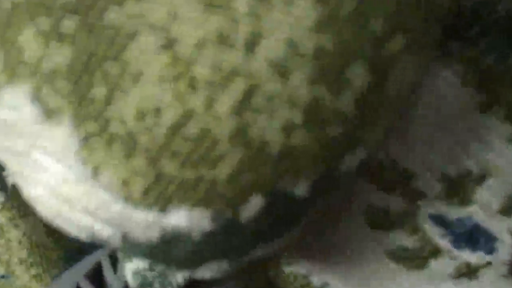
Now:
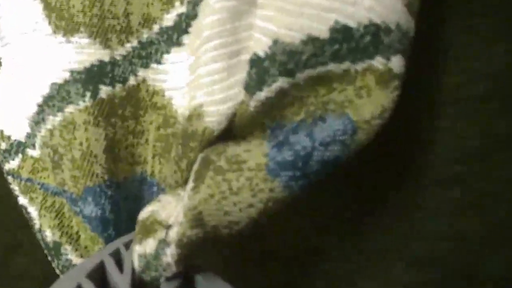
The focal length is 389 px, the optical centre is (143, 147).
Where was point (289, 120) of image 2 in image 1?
moved
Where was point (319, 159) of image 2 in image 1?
moved
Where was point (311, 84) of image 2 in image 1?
moved
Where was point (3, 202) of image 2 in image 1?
hidden
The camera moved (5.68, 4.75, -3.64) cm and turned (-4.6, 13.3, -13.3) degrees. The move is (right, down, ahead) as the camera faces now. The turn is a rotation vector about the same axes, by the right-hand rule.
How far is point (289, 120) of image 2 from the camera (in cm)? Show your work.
In image 1: it moved, so can't triangulate
Estimated depth ~ 9.2 cm
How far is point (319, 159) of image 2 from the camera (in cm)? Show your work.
In image 1: it moved, so can't triangulate
Estimated depth ~ 9.2 cm
